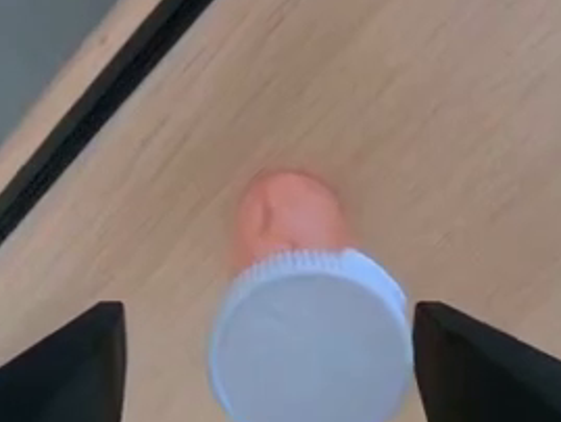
> Is pixel (x=165, y=258) at less than 61 millimeters from the camera? Yes or no?
no
> Is pixel (x=257, y=324) at less than 50 millimeters from the camera? Yes or no?
no
> Is pixel (x=522, y=92) at less than 300 millimeters from the camera? Yes or no?
yes
> Is pixel (x=276, y=318) at less than 60 millimeters from the camera? Yes or no?
no
> Is pixel (x=374, y=80) at less than 220 millimeters from the camera? Yes or no?
yes
> Is pixel (x=499, y=337) at less than 40 millimeters from the camera? Yes or no?
no
> Give me the range from the camera to pixel (x=99, y=408). (in mm)
82 millimeters.
> How far apart are pixel (x=165, y=258) and pixel (x=257, y=324) in real space, point to point? (in mm)
64 millimeters
